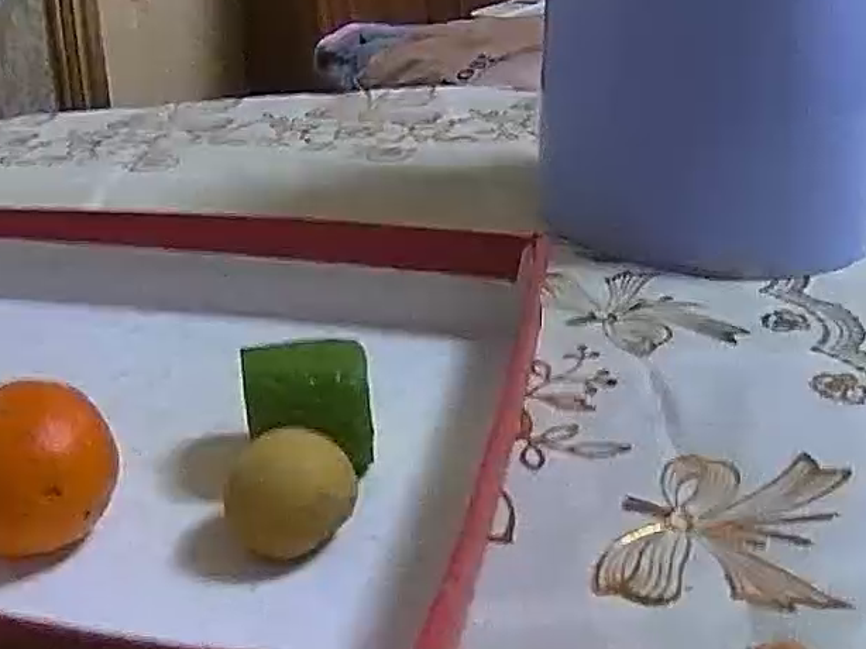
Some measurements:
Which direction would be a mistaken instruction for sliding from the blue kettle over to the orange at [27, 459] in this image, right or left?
right
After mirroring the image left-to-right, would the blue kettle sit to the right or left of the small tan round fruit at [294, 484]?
left
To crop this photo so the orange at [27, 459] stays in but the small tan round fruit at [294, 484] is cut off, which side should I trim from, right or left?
right
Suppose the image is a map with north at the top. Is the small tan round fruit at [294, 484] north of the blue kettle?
no
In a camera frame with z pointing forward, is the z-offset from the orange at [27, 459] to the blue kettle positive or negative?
positive
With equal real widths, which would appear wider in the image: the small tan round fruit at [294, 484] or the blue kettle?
the small tan round fruit
